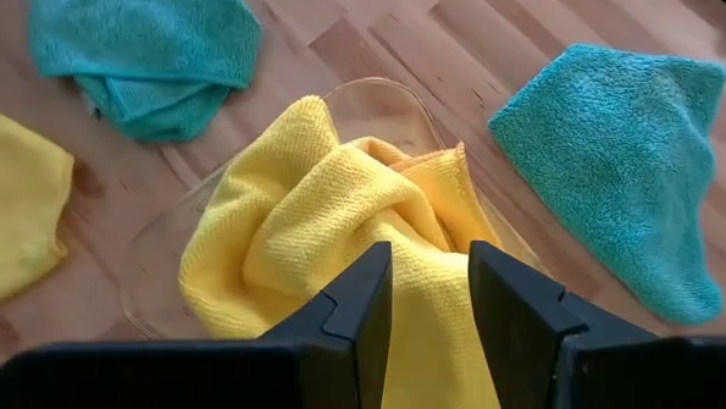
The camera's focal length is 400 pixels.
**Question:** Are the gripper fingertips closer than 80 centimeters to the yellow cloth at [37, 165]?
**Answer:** Yes.

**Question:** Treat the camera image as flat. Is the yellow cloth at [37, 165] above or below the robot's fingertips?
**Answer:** Above.

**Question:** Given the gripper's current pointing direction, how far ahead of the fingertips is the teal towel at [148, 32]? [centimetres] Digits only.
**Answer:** 22.3

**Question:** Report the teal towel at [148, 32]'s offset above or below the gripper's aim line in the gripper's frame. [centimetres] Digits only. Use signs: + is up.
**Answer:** 6.4

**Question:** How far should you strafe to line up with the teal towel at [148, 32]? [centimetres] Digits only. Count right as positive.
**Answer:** -20.0

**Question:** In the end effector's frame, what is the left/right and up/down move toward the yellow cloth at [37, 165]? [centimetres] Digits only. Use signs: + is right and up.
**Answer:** (-27.9, -2.9)

